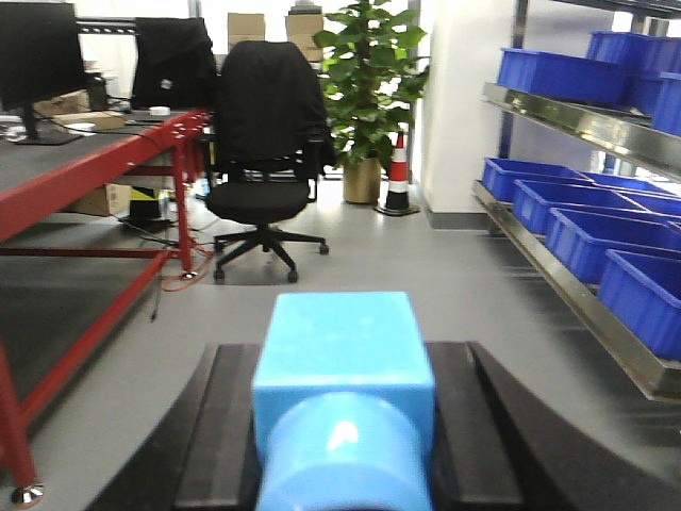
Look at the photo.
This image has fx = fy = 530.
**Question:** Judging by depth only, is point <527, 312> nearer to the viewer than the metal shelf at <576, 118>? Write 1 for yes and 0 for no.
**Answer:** 0

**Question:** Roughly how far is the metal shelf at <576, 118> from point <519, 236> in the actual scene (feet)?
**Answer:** 1.9

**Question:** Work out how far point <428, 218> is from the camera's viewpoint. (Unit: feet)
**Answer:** 10.4

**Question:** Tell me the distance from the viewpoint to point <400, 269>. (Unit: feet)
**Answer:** 8.5

